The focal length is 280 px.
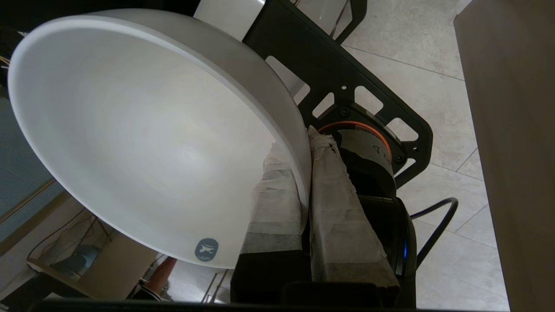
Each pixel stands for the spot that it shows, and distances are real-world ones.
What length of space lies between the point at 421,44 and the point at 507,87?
0.491m

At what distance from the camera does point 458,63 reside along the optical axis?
78.3cm

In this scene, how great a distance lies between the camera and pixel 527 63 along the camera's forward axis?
14.08 inches

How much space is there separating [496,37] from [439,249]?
1.151 meters

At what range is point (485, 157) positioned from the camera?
1.086 ft

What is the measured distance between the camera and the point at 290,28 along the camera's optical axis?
0.257 metres

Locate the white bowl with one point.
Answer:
[143, 138]

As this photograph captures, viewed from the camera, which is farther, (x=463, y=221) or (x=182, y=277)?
(x=182, y=277)

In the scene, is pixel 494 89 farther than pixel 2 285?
No

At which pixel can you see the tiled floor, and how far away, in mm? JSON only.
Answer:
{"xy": [434, 51], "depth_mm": 788}

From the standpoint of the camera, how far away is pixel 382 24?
2.595 feet

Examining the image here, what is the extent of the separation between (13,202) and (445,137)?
1.828 metres

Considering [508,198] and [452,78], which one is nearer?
[508,198]

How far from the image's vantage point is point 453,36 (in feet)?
2.448

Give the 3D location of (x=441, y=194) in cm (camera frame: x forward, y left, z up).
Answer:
(110.8, -64.1, -15.3)

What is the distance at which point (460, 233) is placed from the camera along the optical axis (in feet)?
3.938

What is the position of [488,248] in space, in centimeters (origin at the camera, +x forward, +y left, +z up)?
(118.9, -89.6, -39.6)

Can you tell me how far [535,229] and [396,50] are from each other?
0.708 metres

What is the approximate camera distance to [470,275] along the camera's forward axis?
1.343 meters
